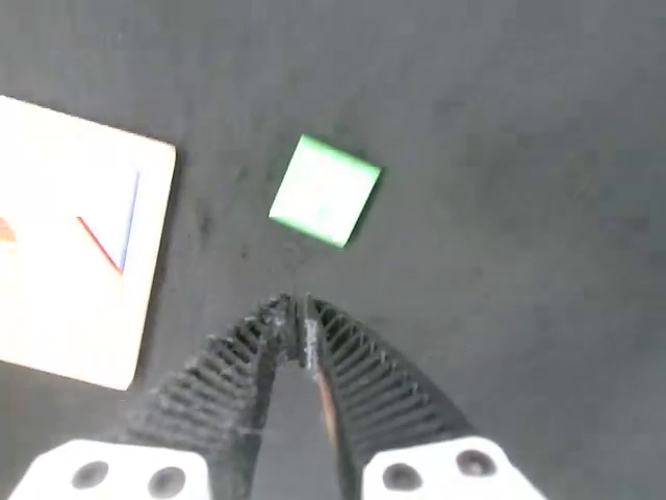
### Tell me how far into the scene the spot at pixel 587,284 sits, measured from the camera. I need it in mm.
The spot at pixel 587,284 sits about 218 mm away.

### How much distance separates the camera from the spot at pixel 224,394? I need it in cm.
9 cm.

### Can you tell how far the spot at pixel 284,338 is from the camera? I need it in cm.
About 12 cm.

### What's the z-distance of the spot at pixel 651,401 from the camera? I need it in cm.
Looks like 24 cm.

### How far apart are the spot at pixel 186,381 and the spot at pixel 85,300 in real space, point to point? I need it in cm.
About 15 cm, straight-line.

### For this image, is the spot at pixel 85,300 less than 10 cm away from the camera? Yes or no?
No.

